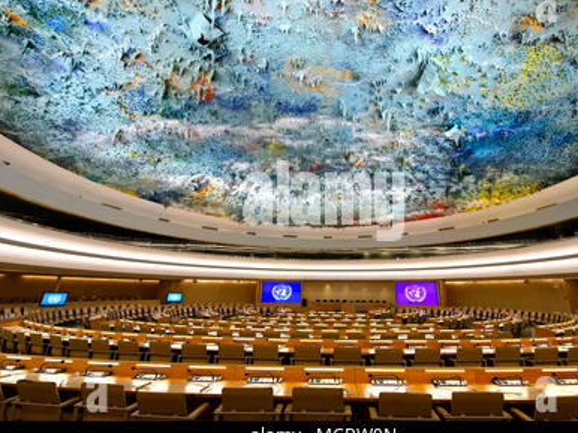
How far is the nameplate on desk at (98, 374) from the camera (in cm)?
412.1
